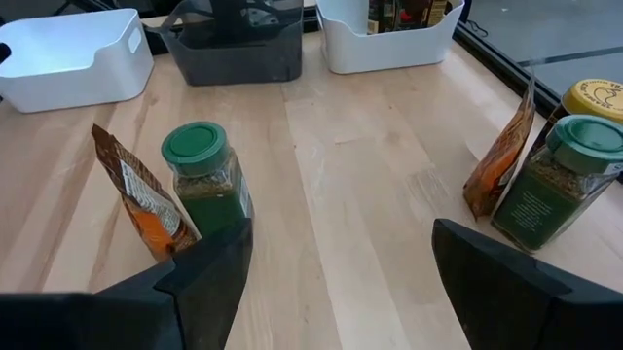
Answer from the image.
side offset from the gripper to the lid near (585,137) (cm; count right as positive): 16.2
the brown packet near (492,175) sideways correction (cm; use signs: + is right): 13.3
forward distance from the gripper tips along the tool axis to the lid near (585,137) (cm): 10.0
left/right shift for the green-lidded jar near (574,166) (cm; use signs: + is right): 15.5
TCP to the brown packet near (492,175) along tool axis (cm): 14.3
forward reach from fingertips to the green-lidded jar near (574,166) (cm): 9.2
the lid near (585,137) offset above or below gripper aim (wrist camera) (cm; use signs: + is up): 0.9
